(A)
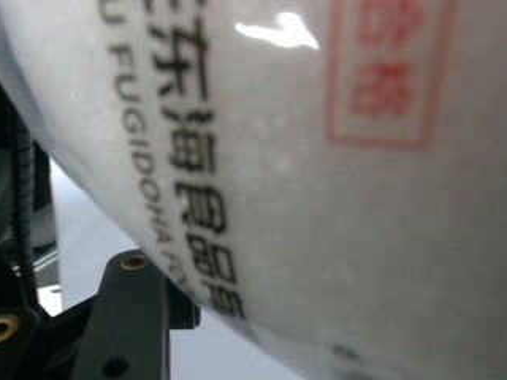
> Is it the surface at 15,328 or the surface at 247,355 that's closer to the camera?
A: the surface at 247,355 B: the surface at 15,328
B: the surface at 15,328
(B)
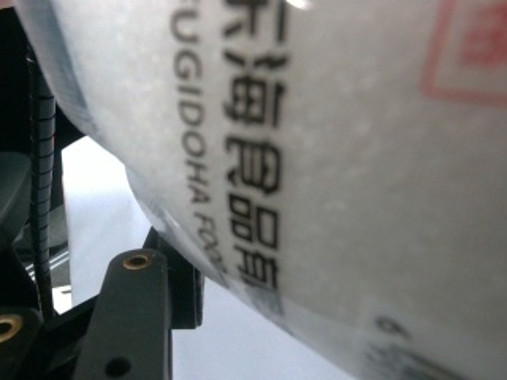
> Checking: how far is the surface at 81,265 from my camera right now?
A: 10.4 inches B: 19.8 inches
A: 10.4 inches
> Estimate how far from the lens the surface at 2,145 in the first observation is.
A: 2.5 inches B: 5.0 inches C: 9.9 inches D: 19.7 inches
C: 9.9 inches
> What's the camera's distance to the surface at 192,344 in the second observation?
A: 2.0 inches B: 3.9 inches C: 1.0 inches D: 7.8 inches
D: 7.8 inches
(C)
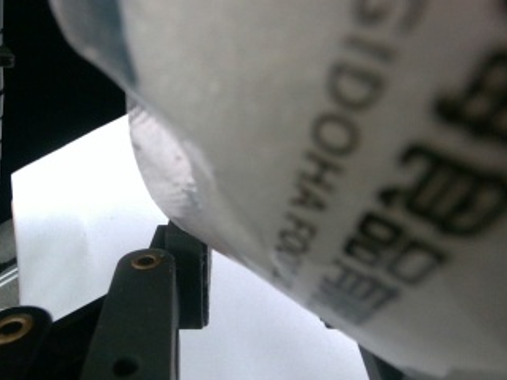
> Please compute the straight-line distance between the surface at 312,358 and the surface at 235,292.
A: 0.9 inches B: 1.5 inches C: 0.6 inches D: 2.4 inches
D: 2.4 inches
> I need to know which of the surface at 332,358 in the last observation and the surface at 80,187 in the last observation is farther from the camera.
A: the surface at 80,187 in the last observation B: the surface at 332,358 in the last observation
A: the surface at 80,187 in the last observation
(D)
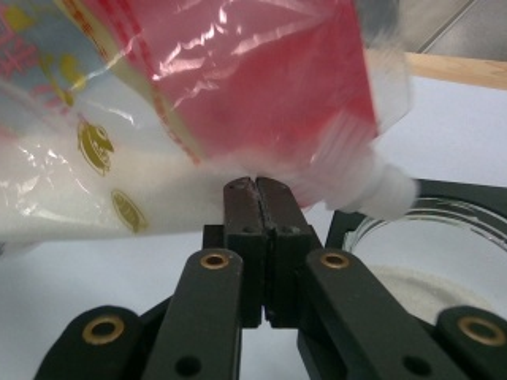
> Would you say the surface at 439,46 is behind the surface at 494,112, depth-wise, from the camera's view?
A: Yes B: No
A: Yes
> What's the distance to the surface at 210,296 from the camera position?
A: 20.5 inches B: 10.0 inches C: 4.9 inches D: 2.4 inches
D: 2.4 inches
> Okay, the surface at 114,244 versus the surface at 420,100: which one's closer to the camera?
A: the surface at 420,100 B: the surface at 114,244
B: the surface at 114,244
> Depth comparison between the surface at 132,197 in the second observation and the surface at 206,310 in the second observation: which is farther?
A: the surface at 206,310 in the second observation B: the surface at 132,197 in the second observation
B: the surface at 132,197 in the second observation
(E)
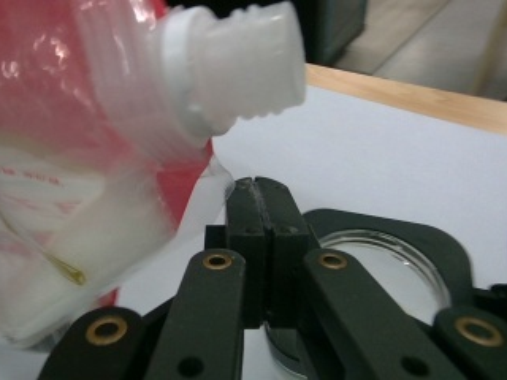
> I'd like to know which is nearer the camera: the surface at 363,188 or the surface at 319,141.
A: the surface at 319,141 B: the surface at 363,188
B: the surface at 363,188
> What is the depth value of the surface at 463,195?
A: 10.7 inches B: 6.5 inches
A: 10.7 inches
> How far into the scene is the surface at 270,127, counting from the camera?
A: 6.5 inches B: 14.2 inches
B: 14.2 inches
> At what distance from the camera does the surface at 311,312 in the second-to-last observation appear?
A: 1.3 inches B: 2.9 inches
B: 2.9 inches
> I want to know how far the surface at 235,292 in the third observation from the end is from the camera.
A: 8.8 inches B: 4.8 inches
A: 8.8 inches
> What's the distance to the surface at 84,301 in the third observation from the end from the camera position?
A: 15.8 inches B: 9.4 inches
B: 9.4 inches
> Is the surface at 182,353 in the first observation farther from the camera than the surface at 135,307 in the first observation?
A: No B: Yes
B: Yes
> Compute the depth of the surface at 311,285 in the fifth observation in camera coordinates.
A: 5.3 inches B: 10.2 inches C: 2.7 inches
C: 2.7 inches
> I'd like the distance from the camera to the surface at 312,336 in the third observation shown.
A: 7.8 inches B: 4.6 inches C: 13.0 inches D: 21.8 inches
A: 7.8 inches
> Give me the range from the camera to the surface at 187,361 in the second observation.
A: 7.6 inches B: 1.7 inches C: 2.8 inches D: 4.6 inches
A: 7.6 inches
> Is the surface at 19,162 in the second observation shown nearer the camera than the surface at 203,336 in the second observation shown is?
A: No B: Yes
A: No
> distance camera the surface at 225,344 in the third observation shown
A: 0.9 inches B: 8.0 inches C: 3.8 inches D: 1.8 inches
B: 8.0 inches
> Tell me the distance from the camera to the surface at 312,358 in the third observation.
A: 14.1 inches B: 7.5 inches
B: 7.5 inches
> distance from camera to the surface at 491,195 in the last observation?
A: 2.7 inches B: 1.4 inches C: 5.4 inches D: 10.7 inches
D: 10.7 inches
